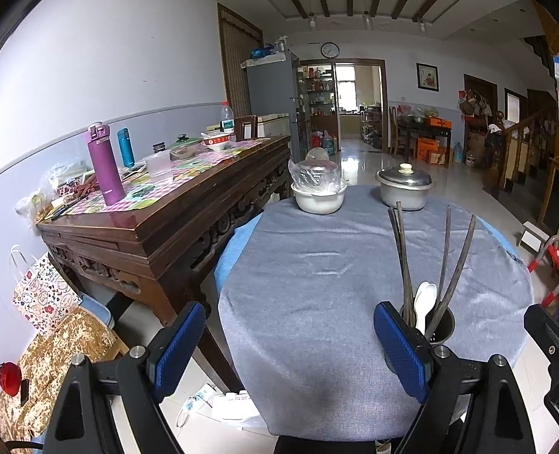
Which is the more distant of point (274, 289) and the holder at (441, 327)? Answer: point (274, 289)
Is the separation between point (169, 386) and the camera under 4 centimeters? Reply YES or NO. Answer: NO
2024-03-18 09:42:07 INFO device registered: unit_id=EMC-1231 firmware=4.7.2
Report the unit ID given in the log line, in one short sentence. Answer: The unit ID is EMC-1231.
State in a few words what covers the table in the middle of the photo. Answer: A grey tablecloth
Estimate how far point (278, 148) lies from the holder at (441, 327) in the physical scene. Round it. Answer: 95 centimeters
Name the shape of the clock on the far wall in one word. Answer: Round
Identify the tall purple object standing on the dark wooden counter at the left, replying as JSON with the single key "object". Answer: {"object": "bottle"}
